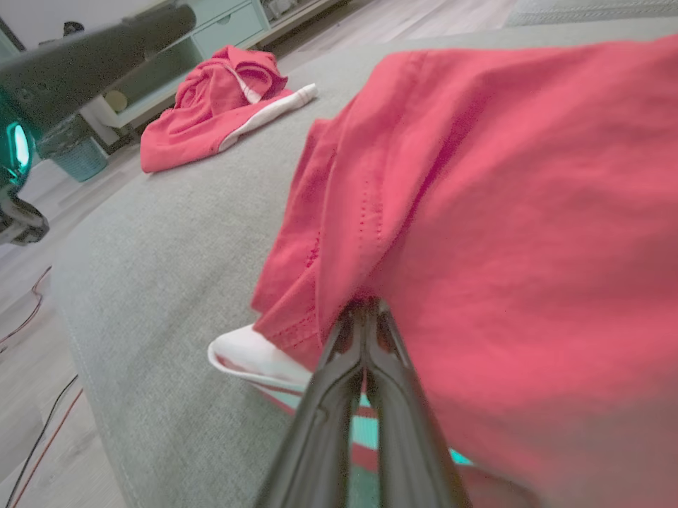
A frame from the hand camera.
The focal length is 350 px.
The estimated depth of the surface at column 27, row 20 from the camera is 1.723 meters.
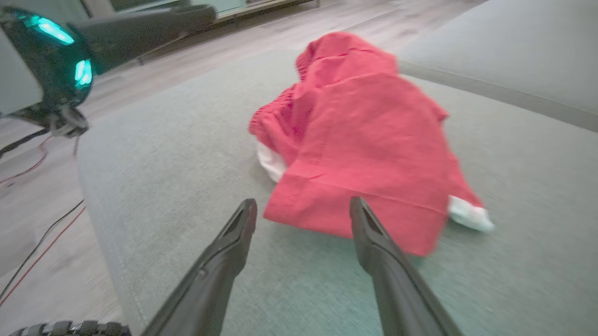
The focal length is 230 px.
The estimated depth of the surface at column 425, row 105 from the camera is 0.164 meters.
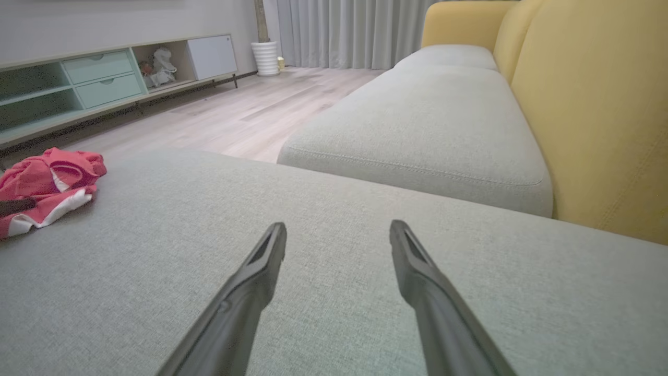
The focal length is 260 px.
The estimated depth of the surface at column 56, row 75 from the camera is 1.512 meters.
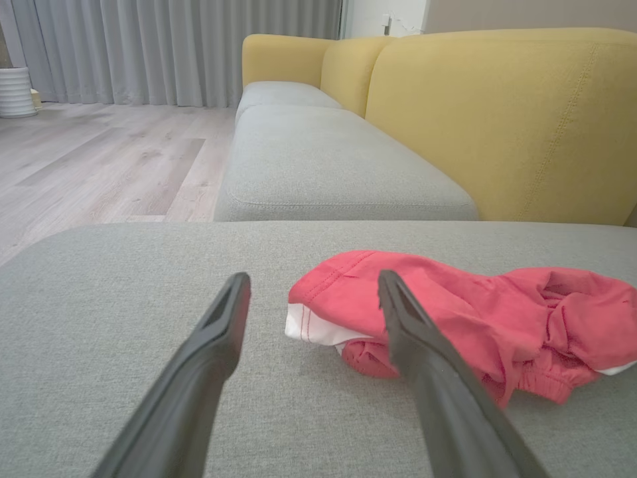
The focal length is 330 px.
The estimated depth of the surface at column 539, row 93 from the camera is 0.633 meters.
